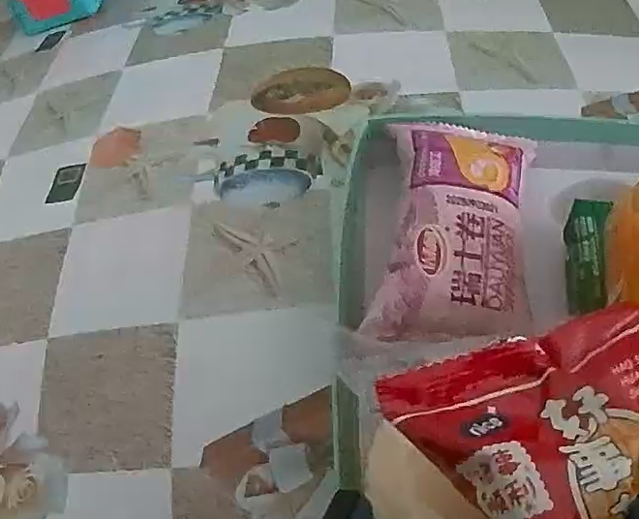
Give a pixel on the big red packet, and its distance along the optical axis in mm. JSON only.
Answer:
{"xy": [555, 501], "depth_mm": 105}

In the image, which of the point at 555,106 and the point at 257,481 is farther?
the point at 555,106

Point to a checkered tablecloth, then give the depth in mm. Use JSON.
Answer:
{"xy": [62, 289], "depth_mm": 263}

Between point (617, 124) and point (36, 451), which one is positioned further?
point (617, 124)

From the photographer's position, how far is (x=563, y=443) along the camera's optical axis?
110mm

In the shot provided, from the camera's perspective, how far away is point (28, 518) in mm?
204

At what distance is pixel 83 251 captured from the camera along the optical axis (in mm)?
273

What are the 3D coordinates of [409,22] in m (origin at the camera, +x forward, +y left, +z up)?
(0.344, -0.046, 0.146)

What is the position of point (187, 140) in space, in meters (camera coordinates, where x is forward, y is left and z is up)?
(0.304, 0.071, 0.062)

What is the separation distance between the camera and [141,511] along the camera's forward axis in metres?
0.200

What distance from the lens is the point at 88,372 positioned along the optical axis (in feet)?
0.776

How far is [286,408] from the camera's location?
0.215m

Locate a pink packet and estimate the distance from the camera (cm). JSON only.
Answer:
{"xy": [463, 228], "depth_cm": 20.3}

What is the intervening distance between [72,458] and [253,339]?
90 millimetres

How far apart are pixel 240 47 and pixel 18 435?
242 millimetres

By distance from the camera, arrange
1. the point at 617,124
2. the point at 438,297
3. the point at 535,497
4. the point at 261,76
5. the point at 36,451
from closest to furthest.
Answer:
the point at 535,497 → the point at 438,297 → the point at 36,451 → the point at 617,124 → the point at 261,76

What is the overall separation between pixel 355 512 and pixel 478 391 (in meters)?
0.038

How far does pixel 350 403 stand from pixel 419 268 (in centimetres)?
5.0

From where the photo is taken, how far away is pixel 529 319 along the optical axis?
19.7cm

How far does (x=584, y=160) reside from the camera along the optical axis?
0.256 metres
